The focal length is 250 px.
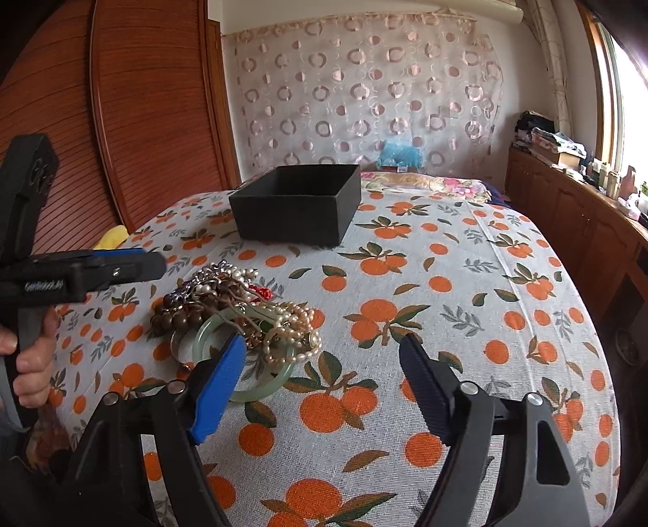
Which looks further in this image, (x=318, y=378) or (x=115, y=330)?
(x=115, y=330)

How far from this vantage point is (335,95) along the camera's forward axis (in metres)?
1.669

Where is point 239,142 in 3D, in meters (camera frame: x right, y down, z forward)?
(-0.805, -1.276, 2.093)

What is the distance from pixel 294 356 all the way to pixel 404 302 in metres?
0.096

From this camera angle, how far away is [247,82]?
1.696 meters

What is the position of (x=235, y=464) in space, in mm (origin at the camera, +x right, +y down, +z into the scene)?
(-48, 106, 102)

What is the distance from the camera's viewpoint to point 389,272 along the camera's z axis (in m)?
0.222

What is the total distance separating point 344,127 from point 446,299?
6.764ft

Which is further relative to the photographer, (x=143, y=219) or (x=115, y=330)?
(x=143, y=219)

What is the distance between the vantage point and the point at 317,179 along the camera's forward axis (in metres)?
0.340

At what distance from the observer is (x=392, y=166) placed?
176.5 centimetres

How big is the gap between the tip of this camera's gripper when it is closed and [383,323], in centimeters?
6.4

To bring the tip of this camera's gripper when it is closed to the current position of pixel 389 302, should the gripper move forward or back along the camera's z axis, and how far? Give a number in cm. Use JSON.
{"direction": "forward", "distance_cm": 6.3}

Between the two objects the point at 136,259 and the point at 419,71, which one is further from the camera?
the point at 419,71

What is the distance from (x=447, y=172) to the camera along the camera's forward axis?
1785 mm

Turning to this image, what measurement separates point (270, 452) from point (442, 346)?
129 millimetres

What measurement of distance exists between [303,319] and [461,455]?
0.468 feet

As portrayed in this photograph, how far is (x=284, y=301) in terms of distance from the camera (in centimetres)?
20.5

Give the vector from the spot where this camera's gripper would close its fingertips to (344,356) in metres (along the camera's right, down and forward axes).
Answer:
(0.013, 0.018, 0.029)

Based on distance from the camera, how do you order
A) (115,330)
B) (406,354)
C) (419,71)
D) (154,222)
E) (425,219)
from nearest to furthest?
1. (406,354)
2. (115,330)
3. (425,219)
4. (154,222)
5. (419,71)

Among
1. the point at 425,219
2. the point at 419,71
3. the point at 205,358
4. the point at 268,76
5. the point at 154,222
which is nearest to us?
the point at 205,358

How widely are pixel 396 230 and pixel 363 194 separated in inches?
4.72

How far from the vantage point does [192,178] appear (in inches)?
42.70

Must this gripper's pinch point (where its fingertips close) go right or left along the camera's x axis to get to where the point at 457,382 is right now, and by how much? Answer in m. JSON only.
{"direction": "right", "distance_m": 0.046}

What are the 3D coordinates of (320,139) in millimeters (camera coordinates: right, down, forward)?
(-23, -1157, 1944)

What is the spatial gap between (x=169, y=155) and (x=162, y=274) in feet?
3.615

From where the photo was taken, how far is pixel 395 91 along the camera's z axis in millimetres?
1533
